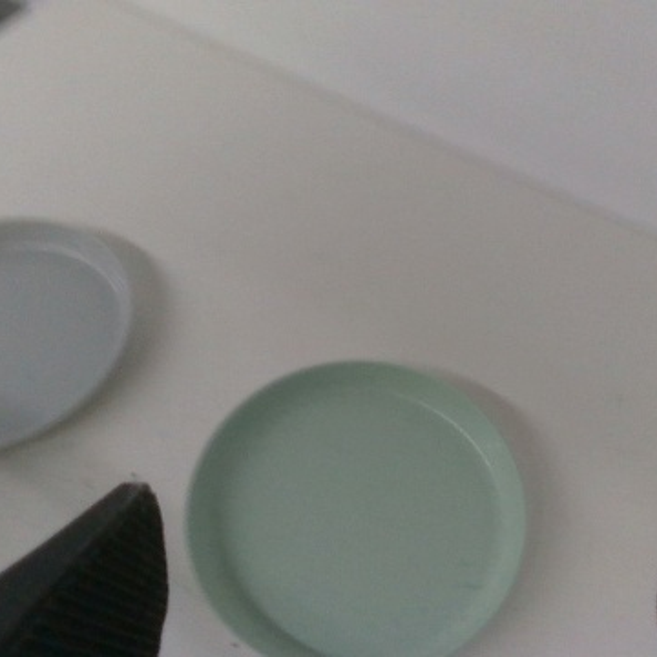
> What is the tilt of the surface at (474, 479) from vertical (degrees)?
87 degrees
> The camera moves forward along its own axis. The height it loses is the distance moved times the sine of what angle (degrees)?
55 degrees
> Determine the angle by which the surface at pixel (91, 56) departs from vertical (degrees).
90 degrees
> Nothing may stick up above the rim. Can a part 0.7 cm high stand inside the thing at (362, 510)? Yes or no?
Yes
